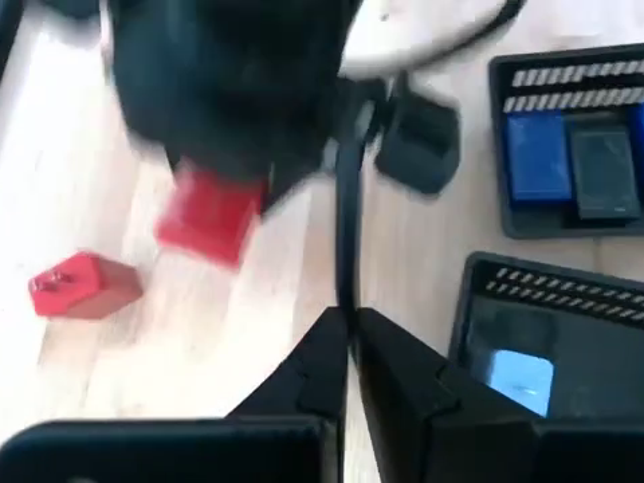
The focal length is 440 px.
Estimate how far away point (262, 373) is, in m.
0.292
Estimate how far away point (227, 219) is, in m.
0.217
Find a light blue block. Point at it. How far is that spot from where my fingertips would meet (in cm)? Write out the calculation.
Where the fingertips would meet: pixel (347, 322), depth ~ 11.0 cm
Light blue block: pixel (519, 377), depth ~ 21.5 cm
Ahead = object depth - fingertip depth = 21.5 - 11.0 = 10.5 cm
Right of the fingertips ~ 9.6 cm
Down from the fingertips ~ 4.6 cm
Straight-line distance = sqrt(ahead**2 + right**2 + down**2) = sqrt(10.5**2 + 9.6**2 + 4.6**2) = 15.0 cm
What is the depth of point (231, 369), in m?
0.296
